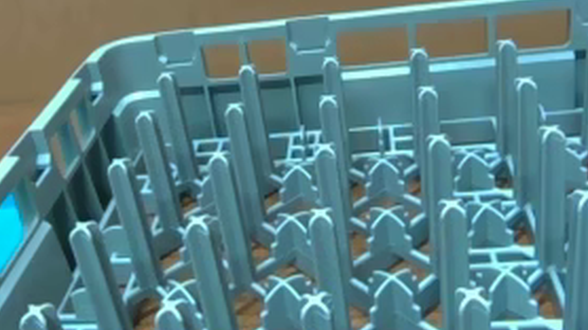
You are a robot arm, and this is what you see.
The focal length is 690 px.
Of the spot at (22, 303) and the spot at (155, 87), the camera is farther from the spot at (155, 87).
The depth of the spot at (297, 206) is 439 mm.
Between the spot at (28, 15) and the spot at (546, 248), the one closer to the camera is the spot at (546, 248).
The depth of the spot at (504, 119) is 436 mm.
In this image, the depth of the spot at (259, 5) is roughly 613 mm.
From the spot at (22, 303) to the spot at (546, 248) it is 259 mm.
